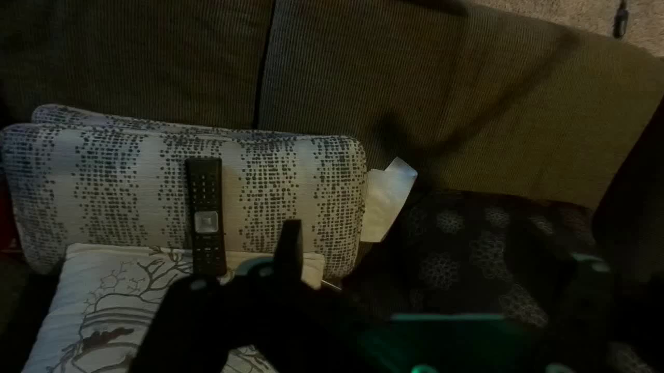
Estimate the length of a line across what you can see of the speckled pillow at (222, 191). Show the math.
Real size ≈ 55.3 cm
Edge pixels: (9, 188), (364, 193)
Size in pixels = √((364 - 9)² + (193 - 188)²) = 355 px
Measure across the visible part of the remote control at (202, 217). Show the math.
Real size ≈ 4.5 cm
Edge pixels: (191, 218), (222, 216)
Size in pixels = √((222 - 191)² + (218 - 216)²) = 31 px
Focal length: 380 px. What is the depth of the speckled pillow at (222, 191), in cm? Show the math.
Depth = focal length × real size / size in pixels = 380 × 55.3 / 355 = 59.2 cm
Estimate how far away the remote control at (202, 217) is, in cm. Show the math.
Depth = focal length × real size / size in pixels = 380 × 4.5 / 31 = 55.2 cm
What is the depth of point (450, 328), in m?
0.094
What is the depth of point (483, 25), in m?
0.707
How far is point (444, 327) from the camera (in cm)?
9.4
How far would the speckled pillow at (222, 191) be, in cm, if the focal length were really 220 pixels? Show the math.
Depth = focal length × real size / size in pixels = 220 × 55.3 / 355 = 34.3 cm
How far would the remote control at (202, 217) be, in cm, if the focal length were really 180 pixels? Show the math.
Depth = focal length × real size / size in pixels = 180 × 4.5 / 31 = 26.1 cm
